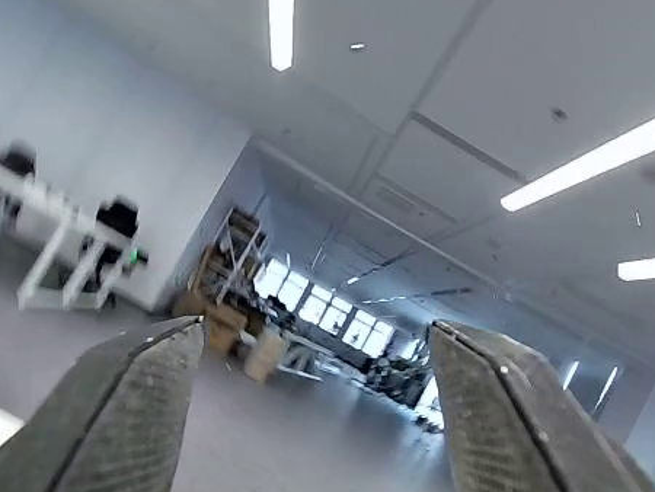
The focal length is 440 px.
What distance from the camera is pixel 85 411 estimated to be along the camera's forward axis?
2.25 inches

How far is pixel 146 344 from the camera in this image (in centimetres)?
7.2

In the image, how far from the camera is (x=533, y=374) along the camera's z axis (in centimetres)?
6.5

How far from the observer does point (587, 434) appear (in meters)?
0.055

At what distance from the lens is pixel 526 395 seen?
6.1cm

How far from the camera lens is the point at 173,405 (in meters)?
0.081

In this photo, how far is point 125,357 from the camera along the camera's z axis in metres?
0.067

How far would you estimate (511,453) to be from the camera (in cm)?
5.8

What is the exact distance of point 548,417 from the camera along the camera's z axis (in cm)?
5.7
